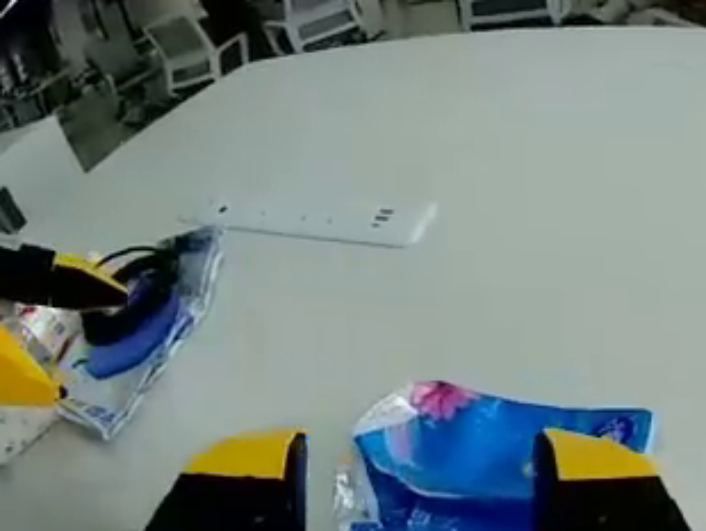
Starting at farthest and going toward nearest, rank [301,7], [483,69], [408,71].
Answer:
1. [301,7]
2. [408,71]
3. [483,69]

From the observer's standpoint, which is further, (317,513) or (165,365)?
(165,365)

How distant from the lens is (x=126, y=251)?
515 mm

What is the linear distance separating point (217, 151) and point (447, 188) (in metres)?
0.39

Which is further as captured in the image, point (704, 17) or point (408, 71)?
point (704, 17)

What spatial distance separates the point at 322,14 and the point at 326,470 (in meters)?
2.98

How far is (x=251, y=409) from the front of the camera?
294 mm

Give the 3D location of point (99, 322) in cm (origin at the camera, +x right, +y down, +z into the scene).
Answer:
(-22.6, 5.4, 38.3)

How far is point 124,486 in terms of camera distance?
268mm

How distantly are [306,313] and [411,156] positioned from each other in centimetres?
22.3

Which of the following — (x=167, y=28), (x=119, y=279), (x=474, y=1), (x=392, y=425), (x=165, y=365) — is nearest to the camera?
(x=392, y=425)

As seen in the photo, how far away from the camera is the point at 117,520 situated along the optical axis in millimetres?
248

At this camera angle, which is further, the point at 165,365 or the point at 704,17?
the point at 704,17

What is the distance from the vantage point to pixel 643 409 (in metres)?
0.19

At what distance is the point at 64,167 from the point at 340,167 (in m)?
2.00

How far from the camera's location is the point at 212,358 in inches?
13.38

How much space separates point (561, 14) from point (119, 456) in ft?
7.98

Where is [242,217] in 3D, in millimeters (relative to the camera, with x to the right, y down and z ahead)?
(-115, -48, 491)

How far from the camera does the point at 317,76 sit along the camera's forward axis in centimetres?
84.4

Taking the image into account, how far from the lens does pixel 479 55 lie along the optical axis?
68.8 centimetres

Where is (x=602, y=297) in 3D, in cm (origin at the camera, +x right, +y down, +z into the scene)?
(15.5, 2.3, 27.3)

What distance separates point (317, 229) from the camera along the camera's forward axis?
1.409ft

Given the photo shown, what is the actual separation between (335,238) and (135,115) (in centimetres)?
474.4
